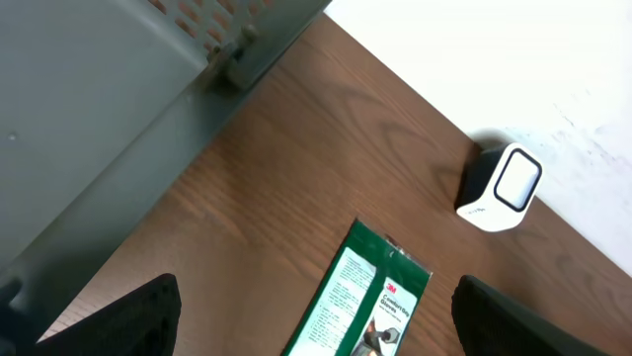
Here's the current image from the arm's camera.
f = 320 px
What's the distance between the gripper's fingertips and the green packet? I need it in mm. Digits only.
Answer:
339
